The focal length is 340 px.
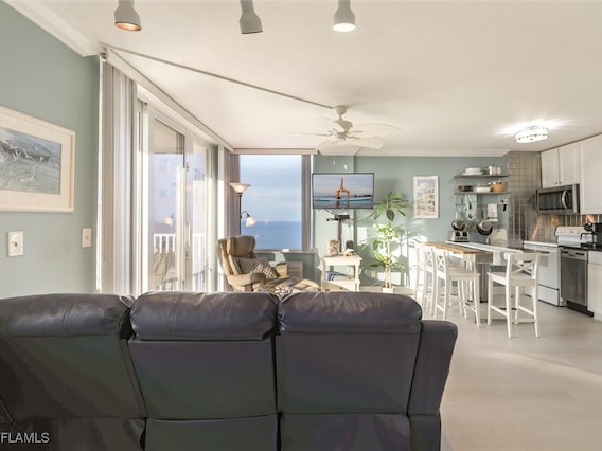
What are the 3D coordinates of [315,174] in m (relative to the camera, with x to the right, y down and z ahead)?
(0.25, -0.86, 5.67)

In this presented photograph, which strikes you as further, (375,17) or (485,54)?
(485,54)

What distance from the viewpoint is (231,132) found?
4905mm

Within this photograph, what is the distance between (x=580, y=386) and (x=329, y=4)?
326cm

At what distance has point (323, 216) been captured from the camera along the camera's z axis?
5.89 m

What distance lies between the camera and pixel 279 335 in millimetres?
1369

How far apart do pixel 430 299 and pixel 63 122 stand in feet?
15.7

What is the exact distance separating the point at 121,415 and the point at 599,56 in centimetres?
376

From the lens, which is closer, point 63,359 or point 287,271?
point 63,359

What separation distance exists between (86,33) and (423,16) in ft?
7.14

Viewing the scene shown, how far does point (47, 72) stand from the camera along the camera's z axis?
84.5 inches

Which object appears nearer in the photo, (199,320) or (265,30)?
(199,320)

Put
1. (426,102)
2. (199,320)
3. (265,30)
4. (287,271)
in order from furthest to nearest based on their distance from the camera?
(287,271), (426,102), (265,30), (199,320)

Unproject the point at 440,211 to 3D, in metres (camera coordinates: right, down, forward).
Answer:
(2.42, -0.25, 5.80)

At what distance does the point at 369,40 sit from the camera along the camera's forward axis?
2.32 meters

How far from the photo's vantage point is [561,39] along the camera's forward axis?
2.24 metres

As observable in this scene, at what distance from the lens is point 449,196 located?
5.80 m

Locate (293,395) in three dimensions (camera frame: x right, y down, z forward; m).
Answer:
(-0.03, 0.71, 1.42)

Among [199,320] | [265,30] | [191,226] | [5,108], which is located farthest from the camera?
[191,226]

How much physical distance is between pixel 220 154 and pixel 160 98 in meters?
2.28

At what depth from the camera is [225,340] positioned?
133cm

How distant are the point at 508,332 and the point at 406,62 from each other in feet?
10.1

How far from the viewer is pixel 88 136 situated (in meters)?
2.50
